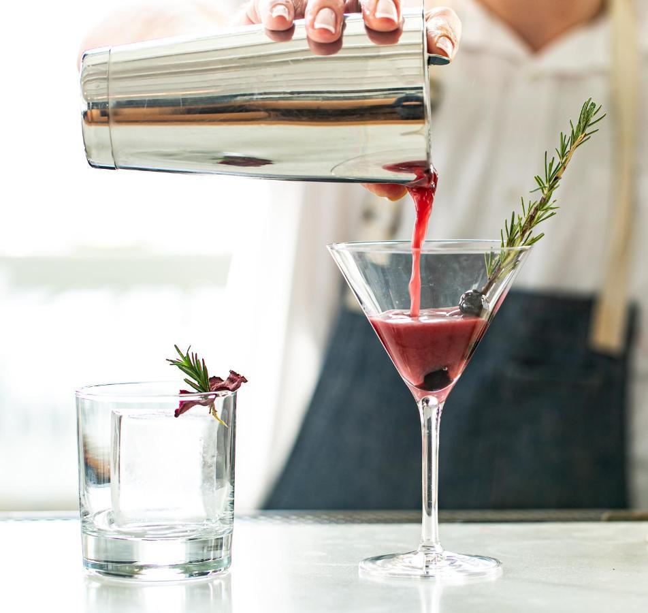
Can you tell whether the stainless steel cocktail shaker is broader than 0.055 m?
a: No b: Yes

b

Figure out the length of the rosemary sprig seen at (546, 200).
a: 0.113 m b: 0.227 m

a

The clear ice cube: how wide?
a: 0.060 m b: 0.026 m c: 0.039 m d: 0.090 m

a

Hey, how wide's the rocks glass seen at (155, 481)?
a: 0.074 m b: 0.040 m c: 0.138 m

a

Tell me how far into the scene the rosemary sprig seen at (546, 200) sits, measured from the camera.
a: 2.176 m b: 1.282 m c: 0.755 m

c

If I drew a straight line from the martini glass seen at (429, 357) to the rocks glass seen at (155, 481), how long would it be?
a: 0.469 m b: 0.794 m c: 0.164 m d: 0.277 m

c

